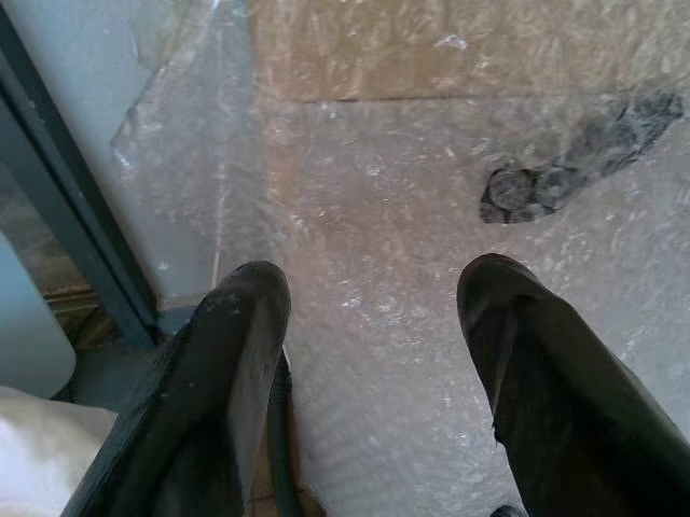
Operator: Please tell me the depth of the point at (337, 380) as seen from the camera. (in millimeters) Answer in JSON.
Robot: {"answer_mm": 192}
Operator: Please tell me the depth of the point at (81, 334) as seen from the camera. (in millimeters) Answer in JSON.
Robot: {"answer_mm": 898}
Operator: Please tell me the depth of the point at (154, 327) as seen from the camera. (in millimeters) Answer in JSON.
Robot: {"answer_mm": 897}
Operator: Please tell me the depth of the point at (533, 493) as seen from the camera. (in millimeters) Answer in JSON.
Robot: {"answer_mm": 71}
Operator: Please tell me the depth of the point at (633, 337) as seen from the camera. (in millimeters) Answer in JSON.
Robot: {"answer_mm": 157}
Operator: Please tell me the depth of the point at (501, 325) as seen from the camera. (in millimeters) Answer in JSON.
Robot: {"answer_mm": 81}
